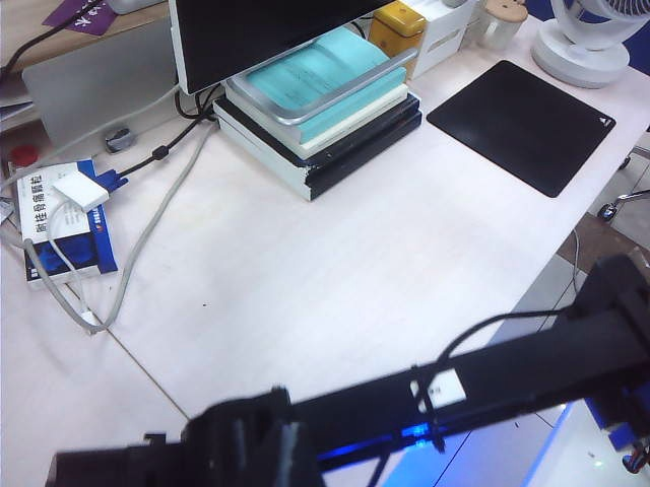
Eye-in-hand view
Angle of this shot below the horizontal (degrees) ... 53 deg
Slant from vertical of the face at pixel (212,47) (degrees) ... 3 deg
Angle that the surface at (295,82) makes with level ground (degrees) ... 1 deg
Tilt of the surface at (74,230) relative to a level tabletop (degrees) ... 2 deg
